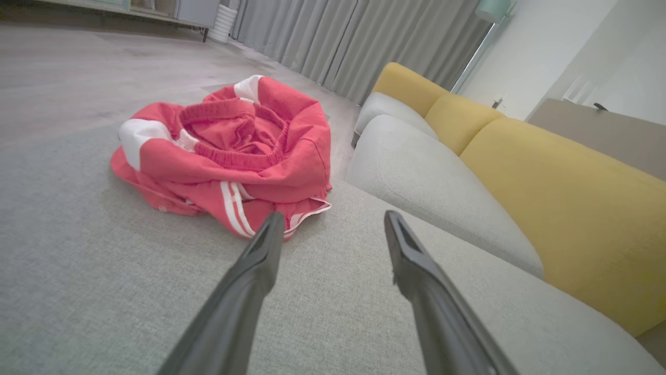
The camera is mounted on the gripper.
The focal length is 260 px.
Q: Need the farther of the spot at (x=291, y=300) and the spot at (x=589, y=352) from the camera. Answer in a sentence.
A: Of the spot at (x=291, y=300) and the spot at (x=589, y=352), the one sitting further away is the spot at (x=589, y=352).
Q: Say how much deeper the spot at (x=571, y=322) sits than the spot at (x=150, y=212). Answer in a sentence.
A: With the spot at (x=150, y=212) set to zero depth, the spot at (x=571, y=322) sits at 0.162 meters.
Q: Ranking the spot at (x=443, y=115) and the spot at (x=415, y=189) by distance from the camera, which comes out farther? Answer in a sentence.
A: Of the spot at (x=443, y=115) and the spot at (x=415, y=189), the more remote from the camera is the spot at (x=443, y=115).
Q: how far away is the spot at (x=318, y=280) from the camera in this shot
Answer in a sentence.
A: The distance from the camera to the spot at (x=318, y=280) comes out to 0.233 meters.
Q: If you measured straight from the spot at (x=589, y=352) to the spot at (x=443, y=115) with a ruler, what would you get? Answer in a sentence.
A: The distance of the spot at (x=589, y=352) from the spot at (x=443, y=115) is about 2.116 meters.
